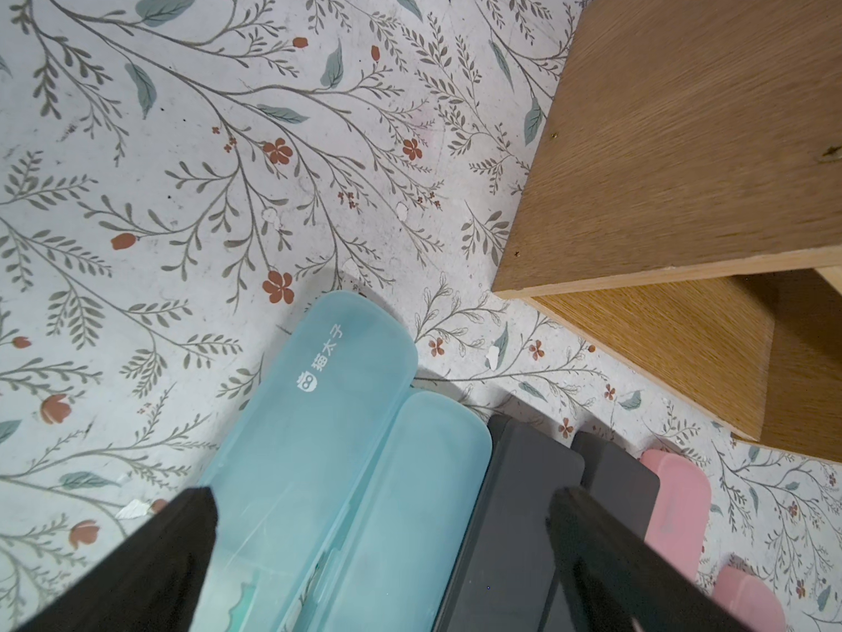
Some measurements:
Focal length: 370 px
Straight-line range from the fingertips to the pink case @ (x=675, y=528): 34.4 cm.
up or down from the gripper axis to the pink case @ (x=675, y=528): Down.
